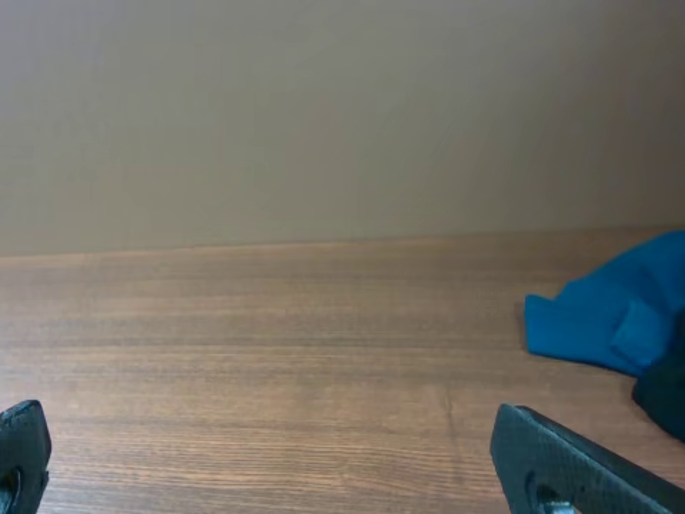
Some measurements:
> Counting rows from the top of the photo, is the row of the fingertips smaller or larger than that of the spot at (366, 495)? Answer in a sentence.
The row number is smaller for the fingertips.
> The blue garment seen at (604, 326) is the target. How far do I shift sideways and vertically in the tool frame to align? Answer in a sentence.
Go 0.275 metres to the right and 0.147 metres down.
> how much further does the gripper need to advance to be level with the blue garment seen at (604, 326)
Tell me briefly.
Something like 0.262 metres.
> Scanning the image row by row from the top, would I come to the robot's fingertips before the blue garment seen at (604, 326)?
No.
